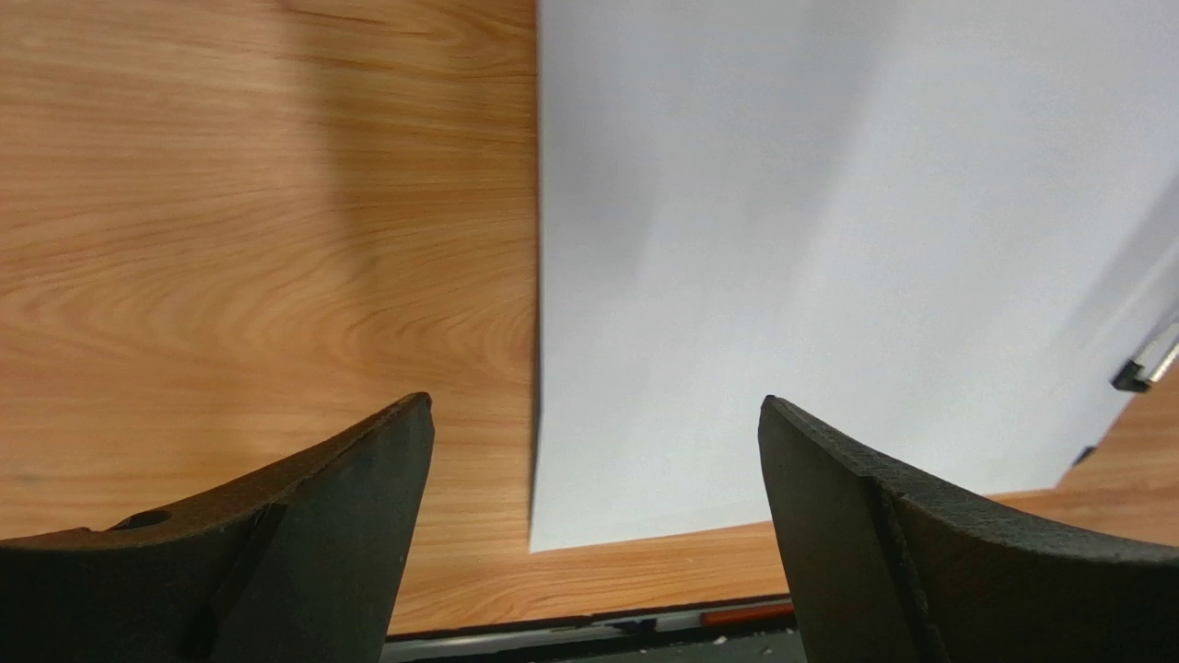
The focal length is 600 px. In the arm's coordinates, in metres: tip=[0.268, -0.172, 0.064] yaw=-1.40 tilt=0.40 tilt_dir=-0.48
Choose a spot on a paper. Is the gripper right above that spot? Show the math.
Paper: at (861, 190)
Going straight down, the gripper lands at: (554, 306)
Offset right in the image ≈ 0.103 m
Offset up in the image ≈ 0.033 m
Image right, in the arm's axes = (cos(yaw), sin(yaw)) = (cos(-1.40), sin(-1.40)) = (0.170, -0.985)
Image up, in the arm's axes = (-sin(yaw), cos(yaw)) = (0.985, 0.170)
Move = offset right * image right + offset up * image up = 0.103 * (0.170, -0.985) + 0.033 * (0.985, 0.170) = (0.050, -0.096) m
Target = tip + move = (0.268, -0.172) + (0.050, -0.096) = (0.318, -0.268) m
Length of the move = sqrt(0.050^2 + (-0.096)^2) = 0.108 m
Lined up (within 0.02 m)? 0.108 >= 0.02, so no
